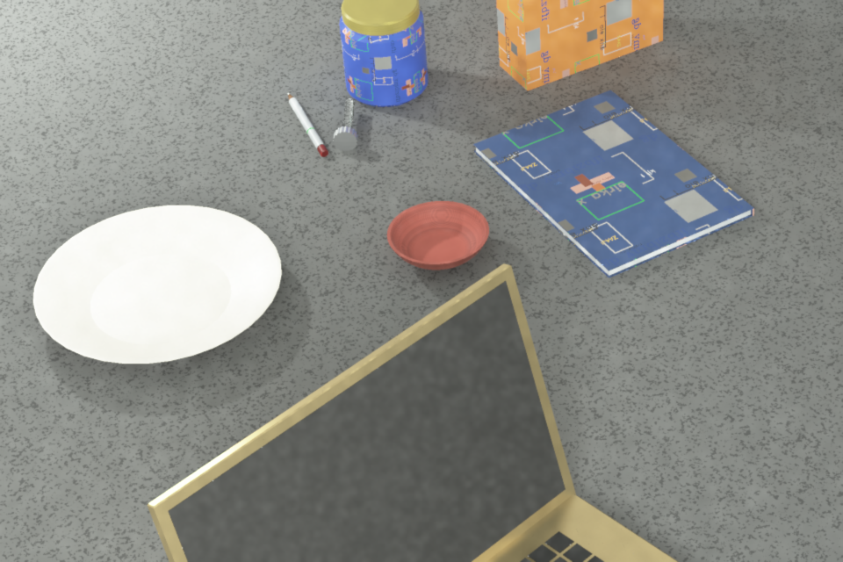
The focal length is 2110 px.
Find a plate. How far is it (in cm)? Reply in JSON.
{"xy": [157, 284], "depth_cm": 193.0}
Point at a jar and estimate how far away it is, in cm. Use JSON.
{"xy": [384, 51], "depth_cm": 208.4}
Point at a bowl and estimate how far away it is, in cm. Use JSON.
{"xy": [438, 234], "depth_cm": 196.0}
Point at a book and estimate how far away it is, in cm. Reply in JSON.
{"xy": [612, 183], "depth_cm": 199.5}
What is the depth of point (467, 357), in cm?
157.5
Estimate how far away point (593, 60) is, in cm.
215.9
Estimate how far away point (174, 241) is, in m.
1.971
